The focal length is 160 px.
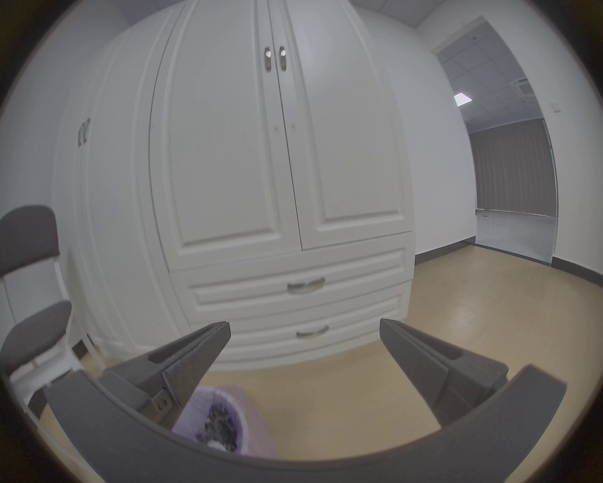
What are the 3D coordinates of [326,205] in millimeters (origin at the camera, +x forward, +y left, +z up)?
(435, -68, 98)

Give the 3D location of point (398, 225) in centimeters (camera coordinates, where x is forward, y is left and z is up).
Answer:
(48.0, -31.3, 5.4)

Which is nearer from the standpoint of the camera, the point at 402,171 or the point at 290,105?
the point at 290,105

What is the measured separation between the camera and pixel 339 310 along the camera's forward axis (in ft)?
1.652

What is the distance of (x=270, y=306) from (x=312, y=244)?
224mm

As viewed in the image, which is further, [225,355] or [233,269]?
[225,355]

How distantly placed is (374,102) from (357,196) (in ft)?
1.081

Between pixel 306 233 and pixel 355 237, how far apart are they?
14.5 centimetres

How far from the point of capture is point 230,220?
1.319 ft

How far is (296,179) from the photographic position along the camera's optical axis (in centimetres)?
41.0

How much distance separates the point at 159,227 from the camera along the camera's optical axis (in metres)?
0.369

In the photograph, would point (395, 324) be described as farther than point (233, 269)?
No

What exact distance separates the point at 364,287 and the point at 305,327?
0.759ft

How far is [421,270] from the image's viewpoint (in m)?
1.097

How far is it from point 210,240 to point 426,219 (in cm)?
150.7

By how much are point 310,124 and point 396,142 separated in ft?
0.939

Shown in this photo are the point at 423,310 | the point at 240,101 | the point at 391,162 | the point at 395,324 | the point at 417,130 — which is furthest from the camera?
the point at 417,130

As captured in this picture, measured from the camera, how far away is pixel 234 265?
42.3cm

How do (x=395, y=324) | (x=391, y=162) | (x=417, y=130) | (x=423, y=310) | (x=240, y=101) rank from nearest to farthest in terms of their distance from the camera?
1. (x=395, y=324)
2. (x=240, y=101)
3. (x=391, y=162)
4. (x=423, y=310)
5. (x=417, y=130)

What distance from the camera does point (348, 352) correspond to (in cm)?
55.4

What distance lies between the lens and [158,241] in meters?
0.374

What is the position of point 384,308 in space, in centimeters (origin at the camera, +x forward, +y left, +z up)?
(53.5, -30.3, -24.2)

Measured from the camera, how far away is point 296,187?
0.414 metres
